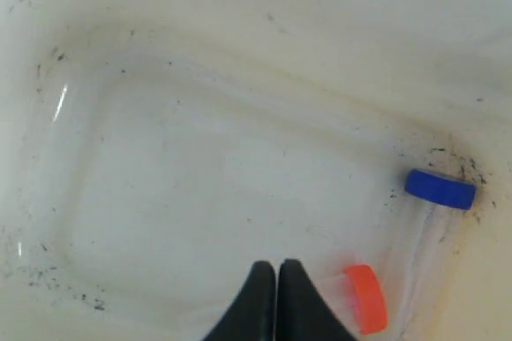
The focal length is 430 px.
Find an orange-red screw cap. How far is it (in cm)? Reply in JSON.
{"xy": [362, 299], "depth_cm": 24.3}
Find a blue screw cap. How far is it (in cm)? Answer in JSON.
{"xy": [440, 189], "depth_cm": 23.7}
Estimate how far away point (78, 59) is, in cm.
21.4
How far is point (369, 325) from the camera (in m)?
0.242
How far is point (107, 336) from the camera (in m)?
0.231
